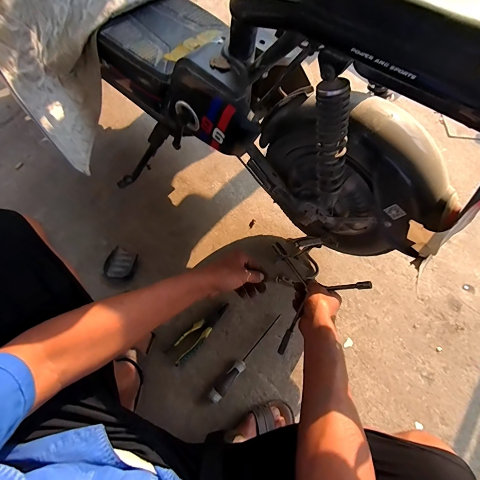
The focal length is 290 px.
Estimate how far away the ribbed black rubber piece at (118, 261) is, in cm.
78.6
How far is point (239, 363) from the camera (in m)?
0.690
